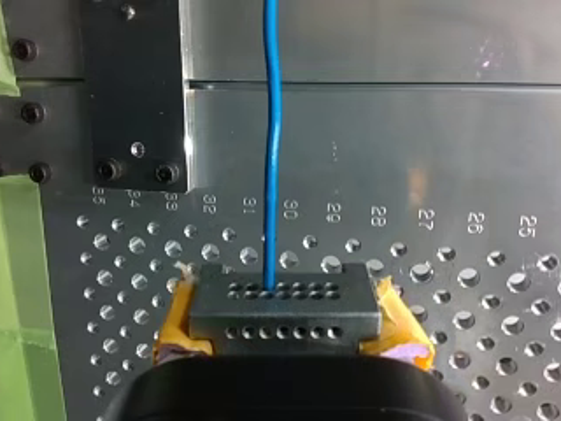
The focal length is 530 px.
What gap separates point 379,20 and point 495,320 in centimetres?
13.7

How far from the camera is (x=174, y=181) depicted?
0.247 m

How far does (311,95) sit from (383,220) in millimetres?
63

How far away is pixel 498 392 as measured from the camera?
0.788 feet

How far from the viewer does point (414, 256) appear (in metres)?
0.234

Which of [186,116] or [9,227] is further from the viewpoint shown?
[9,227]

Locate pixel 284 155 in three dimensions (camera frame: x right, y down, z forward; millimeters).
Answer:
(2, -25, 238)

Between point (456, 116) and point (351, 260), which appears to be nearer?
point (456, 116)

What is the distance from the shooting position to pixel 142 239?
10.50 inches

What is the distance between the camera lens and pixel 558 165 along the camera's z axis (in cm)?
21.1

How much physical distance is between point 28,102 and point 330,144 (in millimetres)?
152

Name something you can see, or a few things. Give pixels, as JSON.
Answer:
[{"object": "black perforated block", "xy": [286, 302]}]

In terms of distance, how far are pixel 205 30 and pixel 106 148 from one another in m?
0.074

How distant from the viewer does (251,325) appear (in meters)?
0.106

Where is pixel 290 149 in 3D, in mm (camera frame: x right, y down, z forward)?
(4, -27, 236)

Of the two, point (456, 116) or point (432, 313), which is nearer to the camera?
point (456, 116)

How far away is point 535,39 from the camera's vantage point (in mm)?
202

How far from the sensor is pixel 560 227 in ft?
0.711
